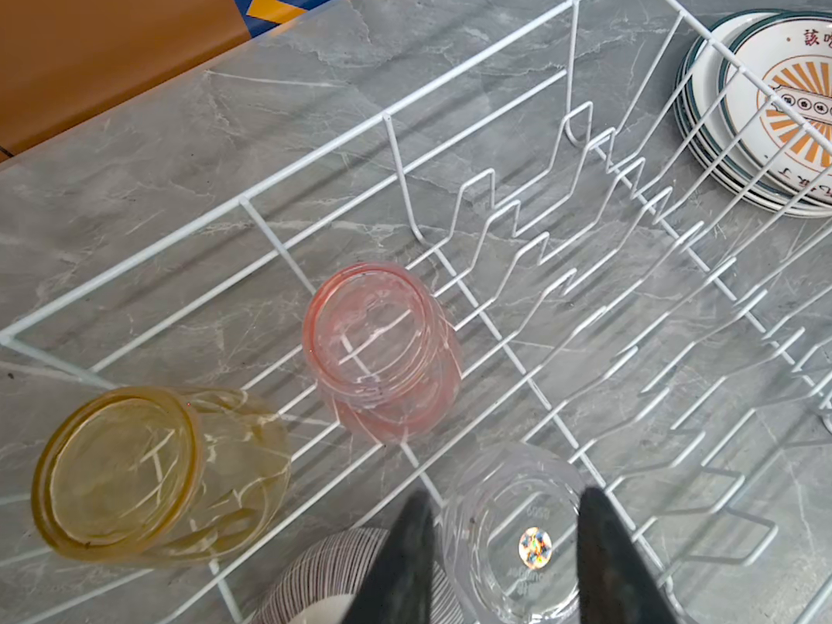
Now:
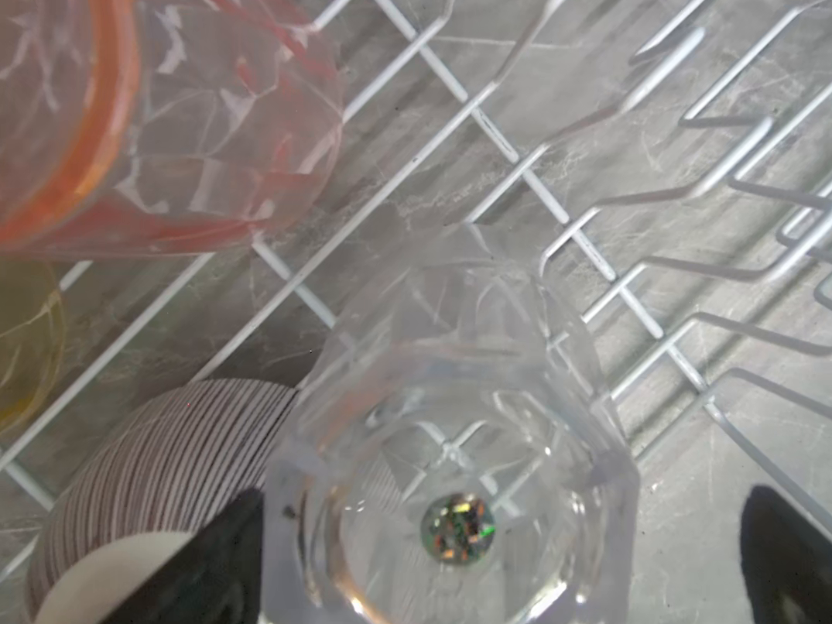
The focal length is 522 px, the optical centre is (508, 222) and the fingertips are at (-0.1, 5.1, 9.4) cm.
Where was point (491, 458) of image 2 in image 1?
[544, 513]
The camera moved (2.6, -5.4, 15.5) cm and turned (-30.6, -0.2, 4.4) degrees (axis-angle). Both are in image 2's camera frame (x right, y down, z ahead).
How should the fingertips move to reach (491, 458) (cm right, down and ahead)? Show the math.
Same point in image 1: (544, 513)
Lens distortion: small, but non-square pixels can throw off triangulation
Depth by eye ≈ 9.2 cm
Right of the camera ≈ -0.3 cm
Down from the camera ≈ 3.9 cm
Offset = (right, down, depth) - fingertips = (-0.3, 3.9, 9.2) - (-0.1, 5.1, 9.4) = (-0.2, -1.2, -0.2) cm
Would closing now pinch that exact spot? maybe
